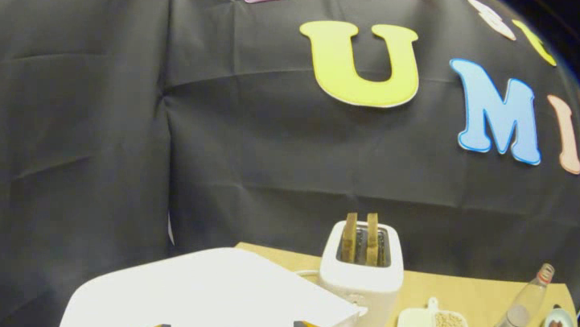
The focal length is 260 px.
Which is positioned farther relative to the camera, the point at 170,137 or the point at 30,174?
the point at 170,137

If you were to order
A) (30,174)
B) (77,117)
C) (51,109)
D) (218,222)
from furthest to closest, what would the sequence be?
1. (218,222)
2. (77,117)
3. (51,109)
4. (30,174)

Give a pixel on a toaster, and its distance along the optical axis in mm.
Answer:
(363, 272), 341 mm

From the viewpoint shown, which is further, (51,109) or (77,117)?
(77,117)

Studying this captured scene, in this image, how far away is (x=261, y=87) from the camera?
74.3 cm

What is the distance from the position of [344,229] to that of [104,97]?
0.804 metres

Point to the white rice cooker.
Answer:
(207, 311)

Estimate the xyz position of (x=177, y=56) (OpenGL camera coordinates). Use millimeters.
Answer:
(-381, 478, -827)

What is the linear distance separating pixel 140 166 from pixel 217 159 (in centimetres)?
27.5

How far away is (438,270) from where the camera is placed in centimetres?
64.1

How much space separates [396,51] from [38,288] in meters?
1.276

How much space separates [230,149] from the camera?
775 millimetres

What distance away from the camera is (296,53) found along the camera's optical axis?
2.342ft

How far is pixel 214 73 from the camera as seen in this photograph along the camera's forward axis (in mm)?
783

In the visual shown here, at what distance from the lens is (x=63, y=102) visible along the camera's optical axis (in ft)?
1.690

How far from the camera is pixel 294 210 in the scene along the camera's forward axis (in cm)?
74.8

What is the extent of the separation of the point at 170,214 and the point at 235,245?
0.284m

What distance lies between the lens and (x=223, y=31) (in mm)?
776

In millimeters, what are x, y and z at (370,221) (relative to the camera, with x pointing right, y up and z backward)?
(149, -109, -439)
